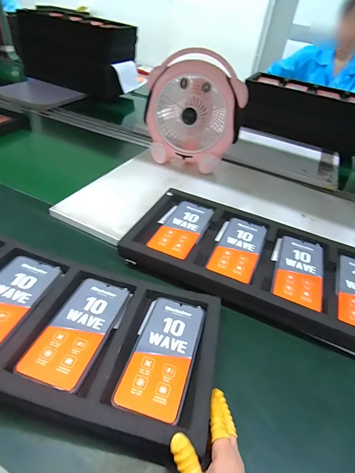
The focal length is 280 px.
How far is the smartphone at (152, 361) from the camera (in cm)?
37.9
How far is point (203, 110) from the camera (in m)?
0.684
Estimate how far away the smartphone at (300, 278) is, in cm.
50.7
